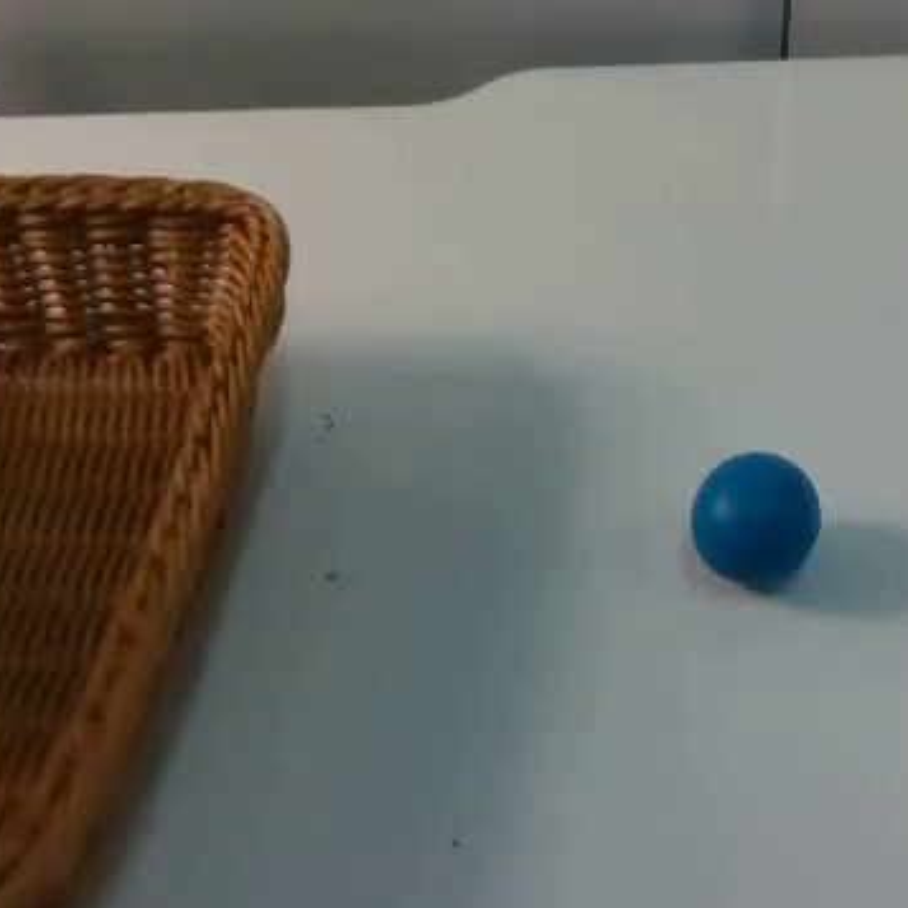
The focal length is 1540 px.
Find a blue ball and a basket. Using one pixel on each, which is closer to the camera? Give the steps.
Blue ball: pixel (759, 515), depth ≈ 48.1 cm
Basket: pixel (11, 362), depth ≈ 57.9 cm
Comparison: 48.1 < 57.9
Answer: blue ball
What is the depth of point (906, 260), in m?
0.608
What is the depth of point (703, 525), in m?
0.490
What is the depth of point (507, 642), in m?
0.494
